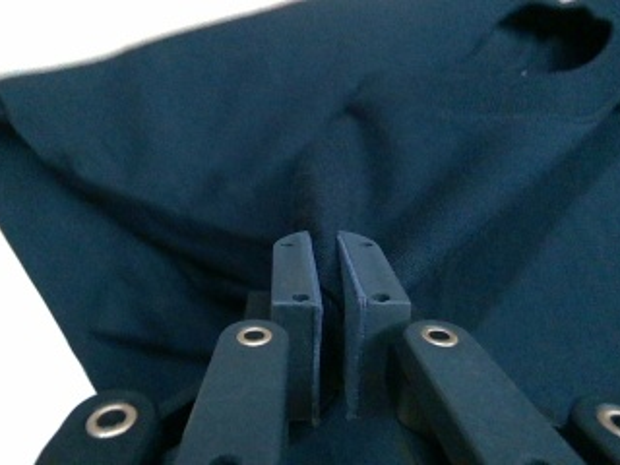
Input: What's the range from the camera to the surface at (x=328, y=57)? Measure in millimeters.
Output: 232 millimeters or so.
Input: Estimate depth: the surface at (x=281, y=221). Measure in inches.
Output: Around 6.7 inches.
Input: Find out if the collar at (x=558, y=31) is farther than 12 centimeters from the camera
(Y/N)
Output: Y
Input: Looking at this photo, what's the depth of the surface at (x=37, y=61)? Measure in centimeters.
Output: It's about 22.5 centimeters away.
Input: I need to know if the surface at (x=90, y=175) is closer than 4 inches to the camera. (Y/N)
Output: N
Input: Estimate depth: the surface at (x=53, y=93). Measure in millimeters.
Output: About 179 millimeters.
